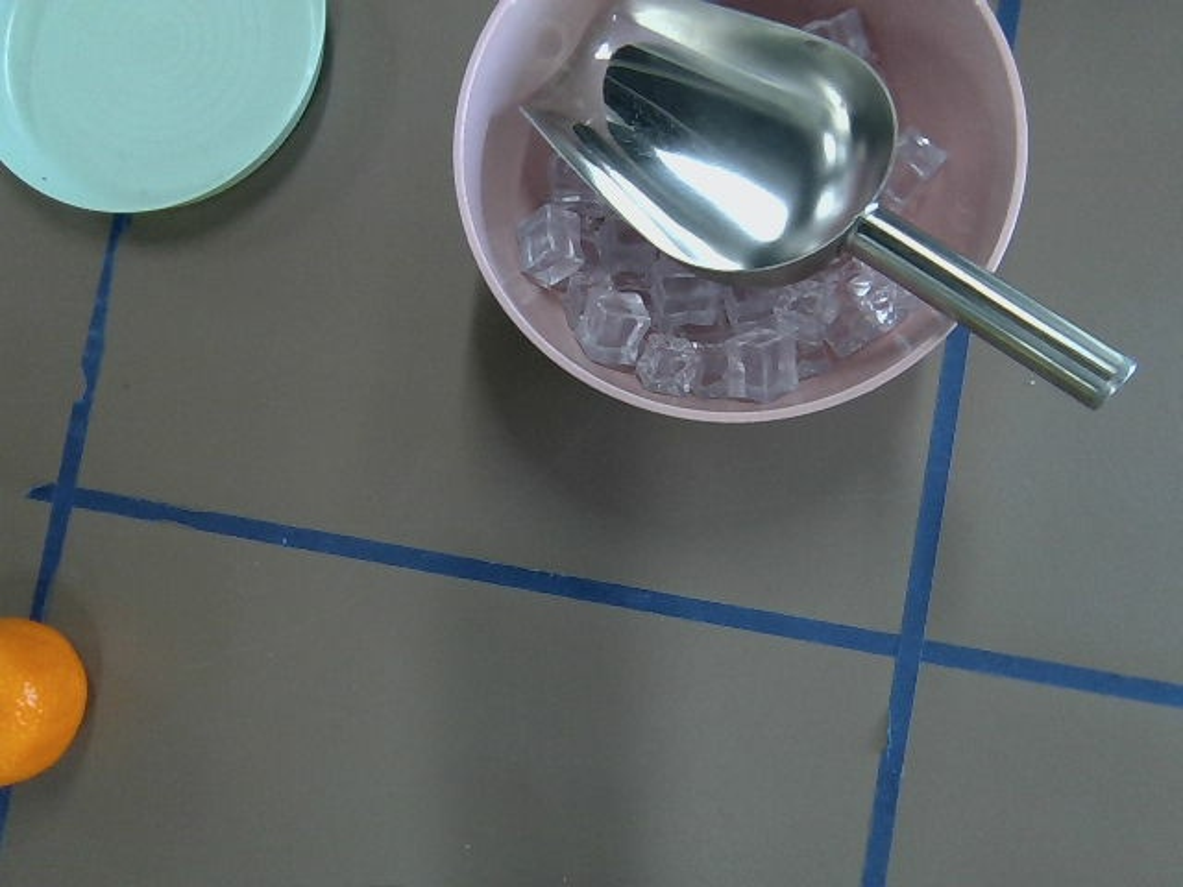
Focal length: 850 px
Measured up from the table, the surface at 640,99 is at 6.0 centimeters.
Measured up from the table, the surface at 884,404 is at 0.0 centimeters.
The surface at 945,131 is 5.4 centimeters above the table.
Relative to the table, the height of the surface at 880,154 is 10.2 centimeters.
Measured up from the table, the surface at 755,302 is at 5.4 centimeters.
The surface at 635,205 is 8.5 centimeters above the table.
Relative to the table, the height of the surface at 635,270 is 5.0 centimeters.
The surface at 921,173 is 5.0 centimeters above the table.
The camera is 39.2 centimeters above the table.
